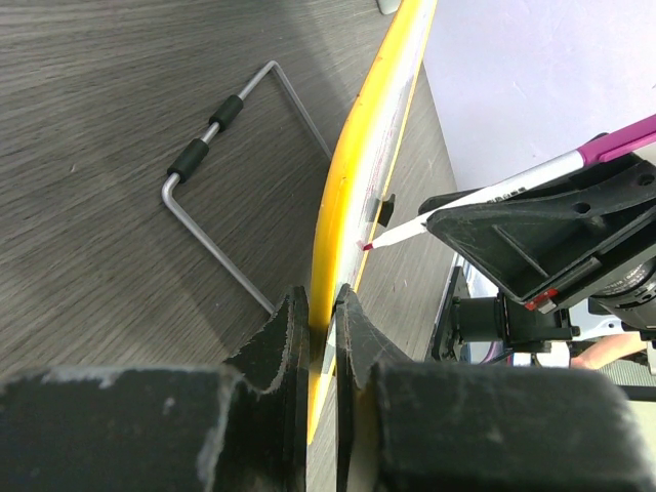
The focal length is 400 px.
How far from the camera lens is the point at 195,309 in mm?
208

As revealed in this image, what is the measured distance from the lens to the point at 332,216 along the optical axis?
0.277ft

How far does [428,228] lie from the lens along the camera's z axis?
22.7cm

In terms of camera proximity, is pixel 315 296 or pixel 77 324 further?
pixel 77 324

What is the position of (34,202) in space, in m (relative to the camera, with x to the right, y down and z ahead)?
(-0.112, -0.017, 0.151)

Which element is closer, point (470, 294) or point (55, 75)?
point (55, 75)

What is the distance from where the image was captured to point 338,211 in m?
0.084

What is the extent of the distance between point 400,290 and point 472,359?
9.71 inches

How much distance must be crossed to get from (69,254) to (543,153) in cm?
73.2

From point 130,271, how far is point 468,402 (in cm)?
17.9

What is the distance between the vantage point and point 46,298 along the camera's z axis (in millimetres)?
150

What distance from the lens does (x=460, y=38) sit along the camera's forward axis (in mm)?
642

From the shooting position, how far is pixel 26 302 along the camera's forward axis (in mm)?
144

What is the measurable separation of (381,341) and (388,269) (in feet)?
1.103

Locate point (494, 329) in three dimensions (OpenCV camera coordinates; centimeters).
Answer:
(22.2, 10.9, 53.8)

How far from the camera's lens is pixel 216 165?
23.4 centimetres

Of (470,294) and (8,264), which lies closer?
(8,264)
